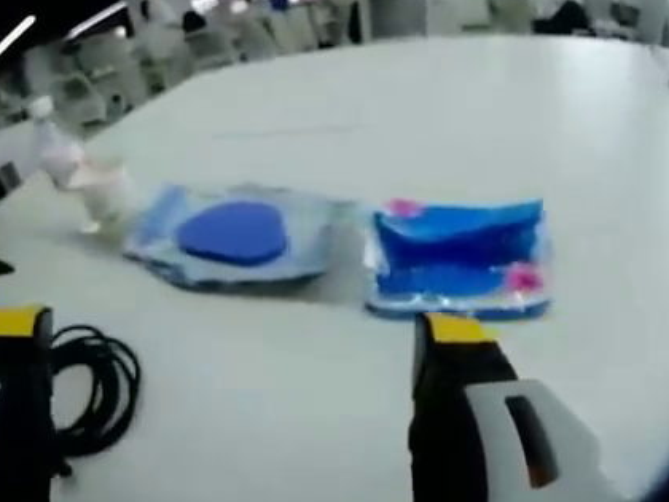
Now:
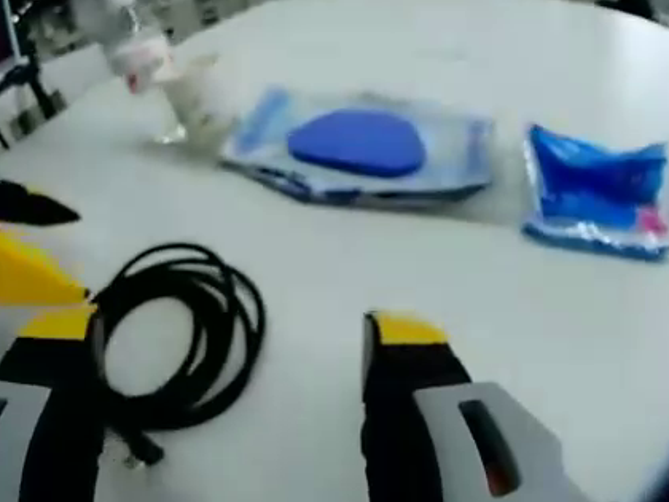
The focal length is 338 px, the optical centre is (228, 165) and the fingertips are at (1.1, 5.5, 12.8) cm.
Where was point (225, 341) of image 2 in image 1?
[115, 390]
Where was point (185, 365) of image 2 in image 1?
[90, 406]
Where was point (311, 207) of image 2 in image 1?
[188, 294]
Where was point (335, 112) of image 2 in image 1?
[218, 205]
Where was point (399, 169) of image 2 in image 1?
[258, 258]
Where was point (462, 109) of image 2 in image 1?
[335, 190]
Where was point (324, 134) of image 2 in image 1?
[204, 228]
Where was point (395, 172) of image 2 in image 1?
[255, 261]
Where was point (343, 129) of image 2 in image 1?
[220, 223]
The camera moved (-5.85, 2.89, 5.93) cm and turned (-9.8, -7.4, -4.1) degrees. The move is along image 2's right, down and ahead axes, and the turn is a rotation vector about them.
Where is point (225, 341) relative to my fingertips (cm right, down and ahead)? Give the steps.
Match in image 1: (115, 390)
Lens distortion: too large to triangulate
Depth ≈ 14.3 cm
Right of the camera ≈ -0.1 cm
Down from the camera ≈ 8.3 cm
From the fingertips = (right, down, depth) - fingertips = (-0.1, 8.3, 14.3) - (1.1, 5.5, 12.8) = (-1.2, 2.8, 1.5) cm
Between the fingers? no
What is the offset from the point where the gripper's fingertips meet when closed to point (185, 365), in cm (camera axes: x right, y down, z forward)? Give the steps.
Match in image 1: (90, 406)
Lens distortion: too large to triangulate
Depth ≈ 13.7 cm
Right of the camera ≈ -2.0 cm
Down from the camera ≈ 9.3 cm
From the fingertips = (right, down, depth) - fingertips = (-2.0, 9.3, 13.7) - (1.1, 5.5, 12.8) = (-3.1, 3.8, 0.9) cm
Between the fingers? no
